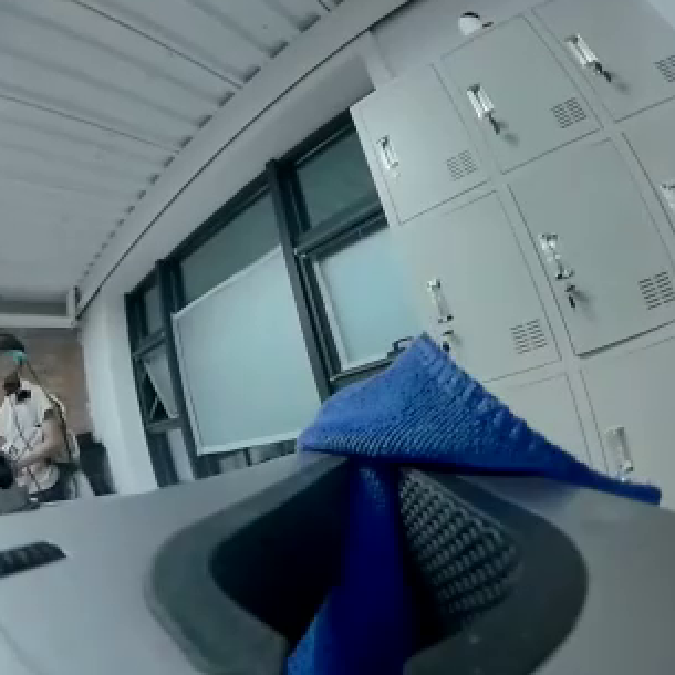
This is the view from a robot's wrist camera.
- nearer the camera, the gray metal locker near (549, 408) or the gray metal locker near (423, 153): gray metal locker near (549, 408)
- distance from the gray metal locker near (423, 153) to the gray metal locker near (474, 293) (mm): 400
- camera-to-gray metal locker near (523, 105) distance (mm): 716
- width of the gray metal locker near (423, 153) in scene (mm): 263
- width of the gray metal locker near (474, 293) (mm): 266
